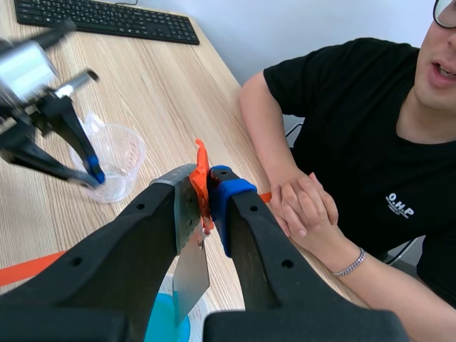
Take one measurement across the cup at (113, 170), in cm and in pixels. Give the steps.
True size ≈ 11.2 cm
Edge pixels: (112, 124), (115, 201)
Size in the image = √((115 - 112)² + (201 - 124)²) = 77 px
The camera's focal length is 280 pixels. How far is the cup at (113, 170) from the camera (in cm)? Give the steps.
Depth = focal length · true size / size in the image = 280 · 11.2 / 77 = 40.7 cm
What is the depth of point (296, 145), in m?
0.703
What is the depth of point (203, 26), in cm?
87.4
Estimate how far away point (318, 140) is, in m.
0.610
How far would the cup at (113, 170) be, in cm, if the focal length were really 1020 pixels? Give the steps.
Depth = focal length · true size / size in the image = 1020 · 11.2 / 77 = 148.4 cm
